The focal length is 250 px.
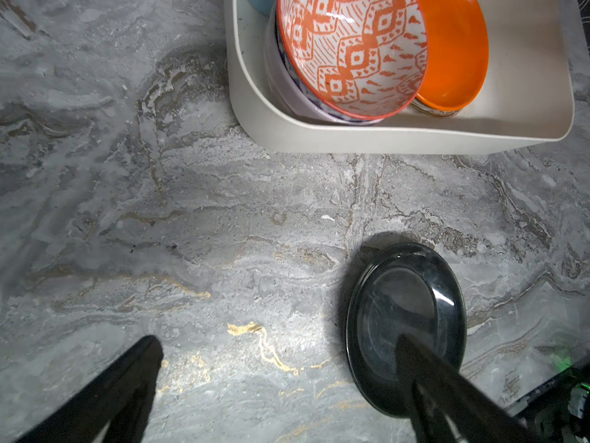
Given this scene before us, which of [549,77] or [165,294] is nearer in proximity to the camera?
[165,294]

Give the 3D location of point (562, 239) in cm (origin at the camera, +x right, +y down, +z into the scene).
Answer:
(39.5, 2.4, 39.6)

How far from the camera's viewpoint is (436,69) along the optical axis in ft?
0.935

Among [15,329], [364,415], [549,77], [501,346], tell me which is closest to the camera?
[15,329]

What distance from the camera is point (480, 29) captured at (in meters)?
0.284

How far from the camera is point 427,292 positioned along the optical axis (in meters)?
0.279

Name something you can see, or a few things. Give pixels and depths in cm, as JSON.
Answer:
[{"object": "lilac bowl", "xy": [288, 95], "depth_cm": 16.8}, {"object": "black plate", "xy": [407, 306], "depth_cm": 26.9}]

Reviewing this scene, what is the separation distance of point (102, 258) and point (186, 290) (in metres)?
0.063

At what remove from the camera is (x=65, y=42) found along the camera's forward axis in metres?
0.167

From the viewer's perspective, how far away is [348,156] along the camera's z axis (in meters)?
0.258

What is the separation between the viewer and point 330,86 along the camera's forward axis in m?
0.207

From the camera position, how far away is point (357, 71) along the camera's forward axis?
21.3 centimetres

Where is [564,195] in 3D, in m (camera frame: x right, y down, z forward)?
(0.411, -0.038, 0.405)

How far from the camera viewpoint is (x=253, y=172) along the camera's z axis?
219 mm

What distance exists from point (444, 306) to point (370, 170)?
0.159m

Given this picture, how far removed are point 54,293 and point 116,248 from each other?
44 mm

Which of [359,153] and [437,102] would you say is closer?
[359,153]

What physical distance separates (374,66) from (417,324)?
0.787ft
